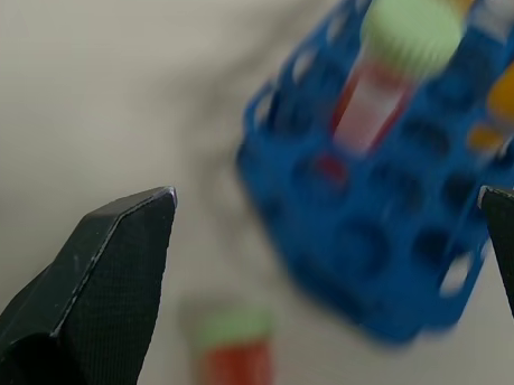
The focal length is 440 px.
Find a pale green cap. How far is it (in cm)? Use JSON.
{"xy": [411, 25], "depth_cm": 16.1}
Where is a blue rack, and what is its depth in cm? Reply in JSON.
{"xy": [373, 232], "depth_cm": 19.6}
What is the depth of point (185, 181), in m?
0.23
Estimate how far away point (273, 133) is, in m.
0.22
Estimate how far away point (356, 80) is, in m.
0.19
